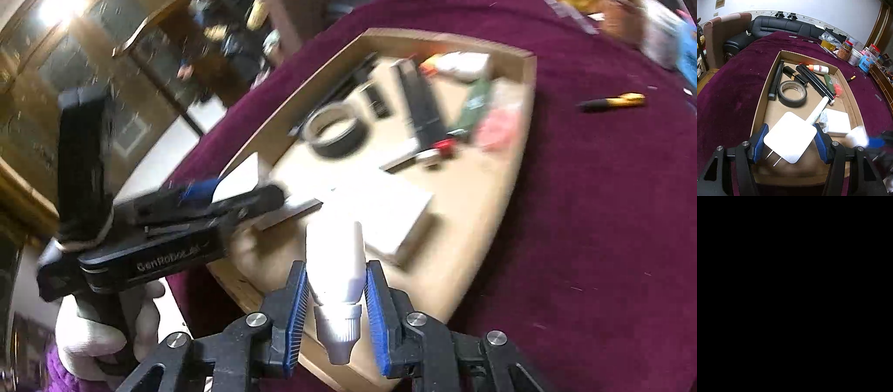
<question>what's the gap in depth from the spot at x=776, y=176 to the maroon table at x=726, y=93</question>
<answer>5.6 centimetres</answer>
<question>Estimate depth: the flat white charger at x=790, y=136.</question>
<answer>9.1 centimetres</answer>
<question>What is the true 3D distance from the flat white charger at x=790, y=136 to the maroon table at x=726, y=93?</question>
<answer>15.0 centimetres</answer>
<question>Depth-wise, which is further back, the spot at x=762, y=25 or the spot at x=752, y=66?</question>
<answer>the spot at x=762, y=25</answer>
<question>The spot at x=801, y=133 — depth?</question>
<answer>9.4 centimetres</answer>
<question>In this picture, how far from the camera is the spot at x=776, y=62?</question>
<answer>22.0 centimetres</answer>
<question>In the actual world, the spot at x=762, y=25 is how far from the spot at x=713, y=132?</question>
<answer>159.8 centimetres</answer>
